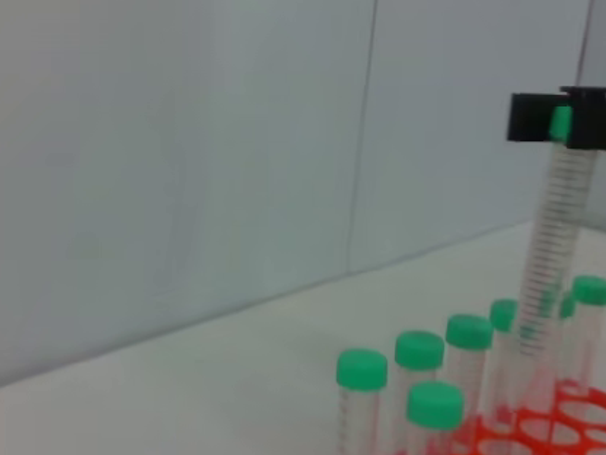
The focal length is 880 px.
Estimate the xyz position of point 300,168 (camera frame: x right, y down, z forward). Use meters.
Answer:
(-0.002, -0.048, 0.721)

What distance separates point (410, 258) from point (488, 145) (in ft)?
0.507

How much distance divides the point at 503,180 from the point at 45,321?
1.884 feet

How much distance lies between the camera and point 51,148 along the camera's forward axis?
0.536 meters

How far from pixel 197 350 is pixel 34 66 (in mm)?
232

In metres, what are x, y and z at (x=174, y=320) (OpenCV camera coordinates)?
(-0.096, 0.069, 0.656)

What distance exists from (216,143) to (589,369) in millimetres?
295

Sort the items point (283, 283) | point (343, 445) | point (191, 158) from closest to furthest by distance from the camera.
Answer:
1. point (343, 445)
2. point (191, 158)
3. point (283, 283)

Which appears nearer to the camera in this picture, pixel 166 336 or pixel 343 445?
pixel 343 445

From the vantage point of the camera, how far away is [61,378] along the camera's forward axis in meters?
0.570

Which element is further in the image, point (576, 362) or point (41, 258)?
point (41, 258)

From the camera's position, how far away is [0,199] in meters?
0.518

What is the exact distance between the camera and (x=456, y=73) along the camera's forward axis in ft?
2.813

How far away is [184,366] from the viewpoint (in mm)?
603

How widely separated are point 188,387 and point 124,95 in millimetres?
194

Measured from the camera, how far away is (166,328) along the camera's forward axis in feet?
2.136

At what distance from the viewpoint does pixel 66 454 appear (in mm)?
485

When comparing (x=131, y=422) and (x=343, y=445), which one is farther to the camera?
(x=131, y=422)

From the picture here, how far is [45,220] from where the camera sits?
1.791 feet

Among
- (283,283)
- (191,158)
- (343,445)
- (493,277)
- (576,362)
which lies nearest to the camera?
(343,445)

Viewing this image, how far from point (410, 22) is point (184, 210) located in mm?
283

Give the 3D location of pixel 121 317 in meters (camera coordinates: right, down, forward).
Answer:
(-0.127, 0.063, 0.614)

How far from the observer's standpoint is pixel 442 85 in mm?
846
